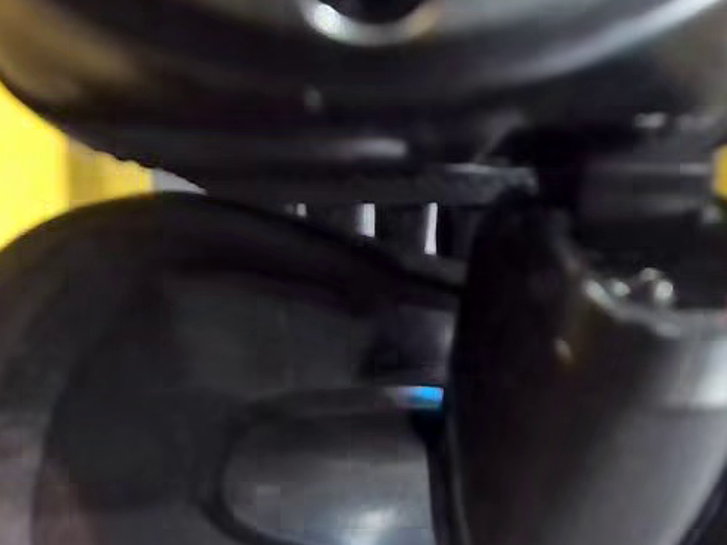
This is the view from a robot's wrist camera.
Could you estimate how far the spot at pixel [52, 246] is from the camera in cm? Answer: The estimated depth of the spot at pixel [52, 246] from the camera is 8.5 cm.
Please tell me the depth of the spot at pixel [190, 146] as seen from the camera. In cm, please. Answer: The spot at pixel [190, 146] sits 5.8 cm from the camera.
The spot at pixel [134, 157] closer than the spot at pixel [231, 209]? Return a boolean. Answer: true
From where the camera stands, is the spot at pixel [715, 500] or the spot at pixel [680, 77] closer? Answer: The spot at pixel [715, 500] and the spot at pixel [680, 77] differ in depth, and the closer of them is the spot at pixel [680, 77].
